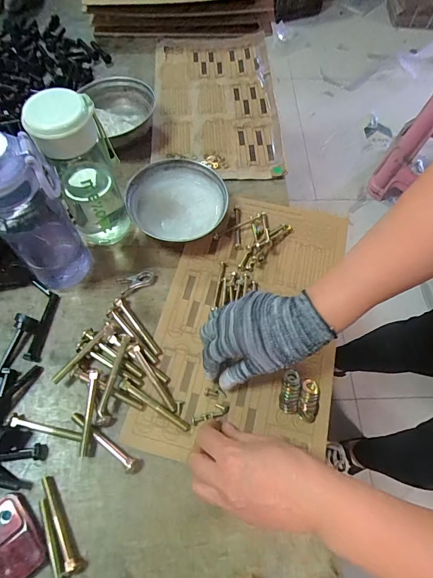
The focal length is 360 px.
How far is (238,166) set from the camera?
60.0 centimetres

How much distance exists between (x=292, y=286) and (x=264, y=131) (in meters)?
0.313

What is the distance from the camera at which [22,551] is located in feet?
1.176

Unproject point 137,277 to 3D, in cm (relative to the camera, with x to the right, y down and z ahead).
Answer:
(-11.0, -1.6, 49.3)

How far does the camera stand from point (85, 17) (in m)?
0.808

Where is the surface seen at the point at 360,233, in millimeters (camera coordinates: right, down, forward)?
(594, -230, 1471)

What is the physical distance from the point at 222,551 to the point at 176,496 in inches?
2.77

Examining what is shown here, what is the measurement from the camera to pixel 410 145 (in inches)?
52.95

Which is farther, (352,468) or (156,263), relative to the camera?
(352,468)

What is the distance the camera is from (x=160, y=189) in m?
0.548

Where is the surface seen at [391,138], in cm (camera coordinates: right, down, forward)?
(86.8, -74.6, 177.1)

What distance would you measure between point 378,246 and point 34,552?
0.457 meters

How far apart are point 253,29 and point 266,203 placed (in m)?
0.483

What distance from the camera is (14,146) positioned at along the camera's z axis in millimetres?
336

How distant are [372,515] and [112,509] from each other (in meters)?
0.265

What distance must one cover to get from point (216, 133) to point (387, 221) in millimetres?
397

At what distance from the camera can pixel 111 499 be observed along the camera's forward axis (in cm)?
39.0

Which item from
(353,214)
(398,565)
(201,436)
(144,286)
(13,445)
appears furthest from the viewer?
(353,214)

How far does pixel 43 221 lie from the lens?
18.29 inches

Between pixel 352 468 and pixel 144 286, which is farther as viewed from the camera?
pixel 352 468

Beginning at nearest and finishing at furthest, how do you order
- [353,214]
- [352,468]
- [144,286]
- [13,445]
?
[13,445]
[144,286]
[352,468]
[353,214]

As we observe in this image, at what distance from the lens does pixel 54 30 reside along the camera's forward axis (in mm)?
806

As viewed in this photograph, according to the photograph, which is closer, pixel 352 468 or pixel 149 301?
pixel 149 301
